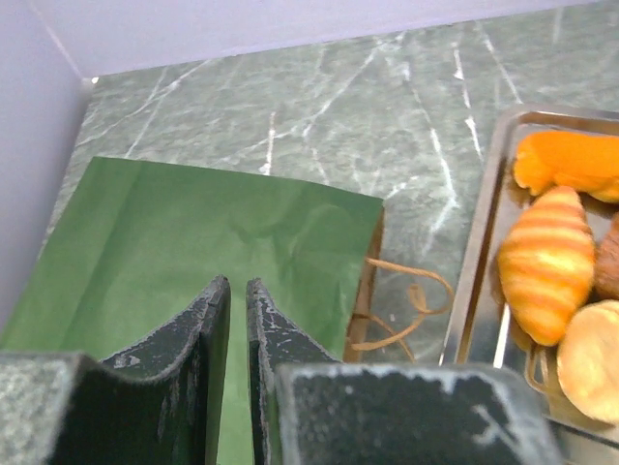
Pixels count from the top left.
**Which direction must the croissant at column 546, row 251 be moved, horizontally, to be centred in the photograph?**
left

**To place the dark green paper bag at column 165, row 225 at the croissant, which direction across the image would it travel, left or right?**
right

